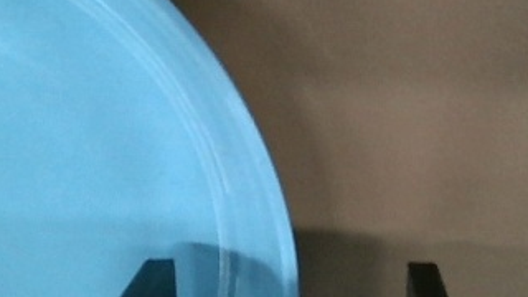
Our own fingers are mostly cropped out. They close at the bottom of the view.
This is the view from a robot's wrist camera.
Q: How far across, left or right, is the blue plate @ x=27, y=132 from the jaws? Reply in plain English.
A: Should be 6.4 centimeters to the left.
